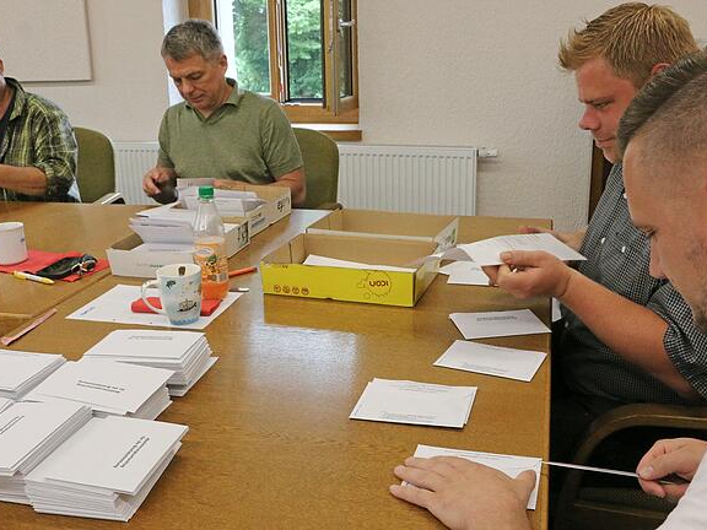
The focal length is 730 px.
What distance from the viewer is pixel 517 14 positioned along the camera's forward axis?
3.39m

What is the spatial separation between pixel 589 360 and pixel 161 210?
4.34 ft

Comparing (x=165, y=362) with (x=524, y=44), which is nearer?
(x=165, y=362)

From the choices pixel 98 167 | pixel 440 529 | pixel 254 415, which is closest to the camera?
pixel 440 529

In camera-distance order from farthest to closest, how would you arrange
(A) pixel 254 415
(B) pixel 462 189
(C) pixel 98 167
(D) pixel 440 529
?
(B) pixel 462 189 > (C) pixel 98 167 > (A) pixel 254 415 > (D) pixel 440 529

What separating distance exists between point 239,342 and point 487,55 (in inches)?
99.0

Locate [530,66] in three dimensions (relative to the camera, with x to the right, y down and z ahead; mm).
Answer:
(840, -939, 3431)

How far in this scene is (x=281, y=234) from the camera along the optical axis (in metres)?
2.18

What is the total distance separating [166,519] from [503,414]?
0.52 m

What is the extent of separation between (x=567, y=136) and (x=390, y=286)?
88.5 inches

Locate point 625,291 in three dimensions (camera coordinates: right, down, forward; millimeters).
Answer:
(551, 53, 1462)

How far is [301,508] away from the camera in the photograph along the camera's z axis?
0.91 m

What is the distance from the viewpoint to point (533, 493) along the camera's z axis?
93 centimetres

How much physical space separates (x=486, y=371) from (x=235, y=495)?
0.51 metres

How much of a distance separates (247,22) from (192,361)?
10.7 feet

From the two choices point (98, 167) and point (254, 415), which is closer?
point (254, 415)

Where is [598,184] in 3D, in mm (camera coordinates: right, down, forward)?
(1129, -371, 3329)

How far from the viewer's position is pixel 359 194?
3845mm

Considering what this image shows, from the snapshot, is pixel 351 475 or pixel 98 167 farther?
pixel 98 167

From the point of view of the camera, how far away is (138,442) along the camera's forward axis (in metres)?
1.00

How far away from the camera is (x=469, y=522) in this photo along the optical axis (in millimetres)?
855

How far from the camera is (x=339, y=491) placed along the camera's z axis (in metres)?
0.94

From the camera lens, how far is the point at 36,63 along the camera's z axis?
4152mm
